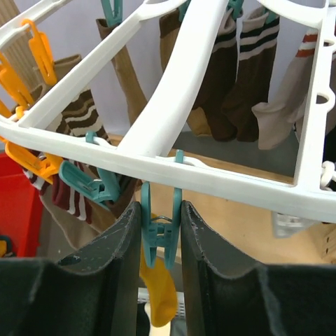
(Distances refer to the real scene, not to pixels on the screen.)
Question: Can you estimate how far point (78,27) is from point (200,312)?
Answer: 56.4 centimeters

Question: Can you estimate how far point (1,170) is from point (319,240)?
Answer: 75.8 centimeters

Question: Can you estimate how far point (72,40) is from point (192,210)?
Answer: 52.8 centimeters

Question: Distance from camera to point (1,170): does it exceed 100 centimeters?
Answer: nope

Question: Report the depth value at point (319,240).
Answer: 55.2 centimeters

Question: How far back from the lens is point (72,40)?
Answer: 53.6 centimeters

